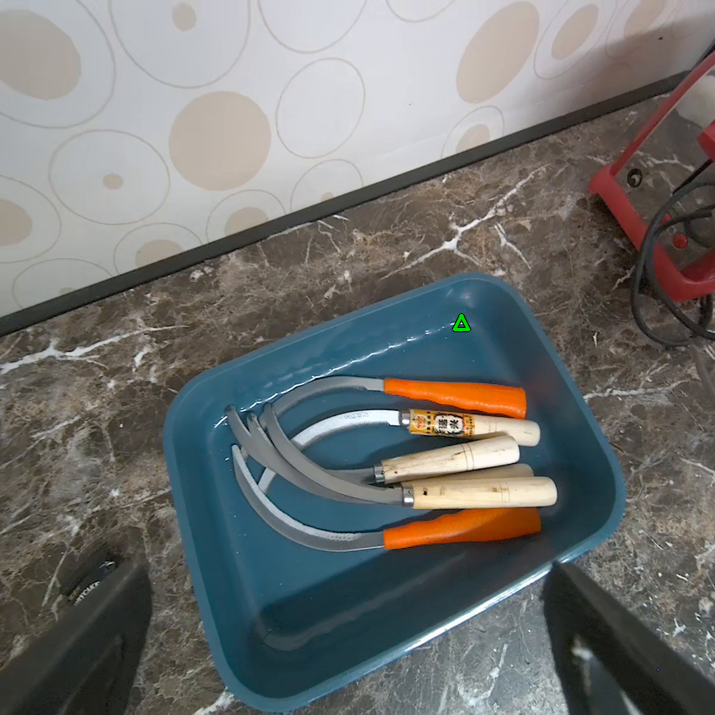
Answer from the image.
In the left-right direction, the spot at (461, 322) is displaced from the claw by 124 mm right.
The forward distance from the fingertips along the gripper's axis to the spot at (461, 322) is 346 mm.
